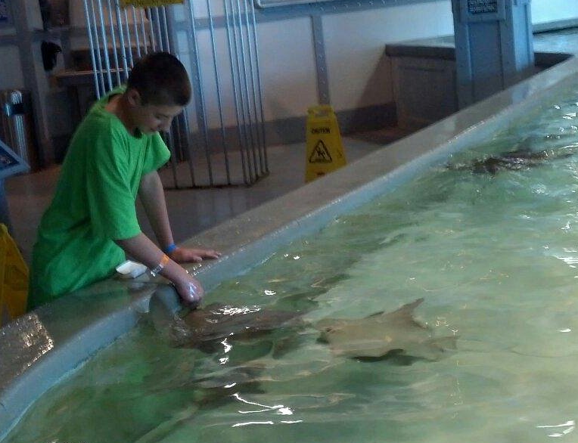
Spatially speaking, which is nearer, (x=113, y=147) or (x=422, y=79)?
(x=113, y=147)

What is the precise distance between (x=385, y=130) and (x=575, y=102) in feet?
16.3

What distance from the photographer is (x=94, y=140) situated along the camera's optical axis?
3538 millimetres

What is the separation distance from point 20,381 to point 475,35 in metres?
7.87

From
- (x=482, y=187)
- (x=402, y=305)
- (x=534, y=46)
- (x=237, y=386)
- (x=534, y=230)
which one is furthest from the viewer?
(x=534, y=46)

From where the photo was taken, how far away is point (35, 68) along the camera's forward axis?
482 inches

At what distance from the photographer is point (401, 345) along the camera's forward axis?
3.25 meters

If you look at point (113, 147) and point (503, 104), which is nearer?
point (113, 147)

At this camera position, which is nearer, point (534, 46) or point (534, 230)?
point (534, 230)

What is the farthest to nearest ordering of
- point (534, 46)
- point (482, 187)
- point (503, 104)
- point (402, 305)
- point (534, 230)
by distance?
point (534, 46), point (503, 104), point (482, 187), point (534, 230), point (402, 305)

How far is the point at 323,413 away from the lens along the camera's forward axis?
2.80 meters

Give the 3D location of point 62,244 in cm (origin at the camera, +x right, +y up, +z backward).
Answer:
(-83, -9, -378)

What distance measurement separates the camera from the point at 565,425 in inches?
101

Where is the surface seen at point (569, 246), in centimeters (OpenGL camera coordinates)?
(115, -10, -419)

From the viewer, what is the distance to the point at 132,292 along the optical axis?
3.53 metres

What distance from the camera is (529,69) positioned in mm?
9951

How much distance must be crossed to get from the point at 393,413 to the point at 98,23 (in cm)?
1007

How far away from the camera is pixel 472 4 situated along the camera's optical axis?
32.1 feet

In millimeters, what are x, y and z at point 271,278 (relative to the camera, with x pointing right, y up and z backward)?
(-68, -227, -4072)

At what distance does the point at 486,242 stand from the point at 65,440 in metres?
2.24

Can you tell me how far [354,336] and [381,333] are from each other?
9cm

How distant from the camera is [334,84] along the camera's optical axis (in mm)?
12573

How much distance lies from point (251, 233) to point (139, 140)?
2.61ft
